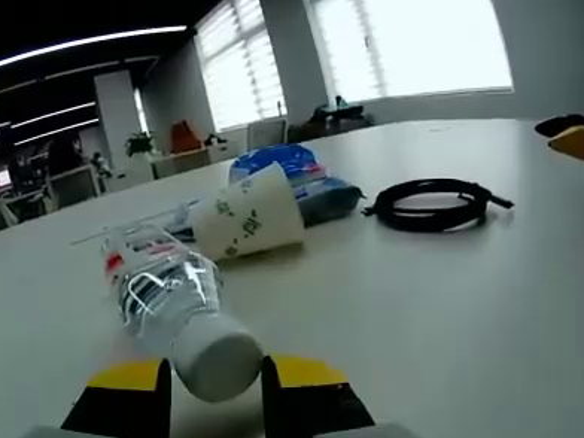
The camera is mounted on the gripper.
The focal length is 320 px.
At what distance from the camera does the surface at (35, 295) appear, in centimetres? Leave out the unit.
24.3
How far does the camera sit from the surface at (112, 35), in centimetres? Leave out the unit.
310.4
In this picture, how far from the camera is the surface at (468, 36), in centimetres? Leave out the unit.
176.0
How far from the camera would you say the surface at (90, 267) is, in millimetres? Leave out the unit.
308
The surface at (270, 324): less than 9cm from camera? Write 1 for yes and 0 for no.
0
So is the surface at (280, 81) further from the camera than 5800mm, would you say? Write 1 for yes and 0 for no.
0
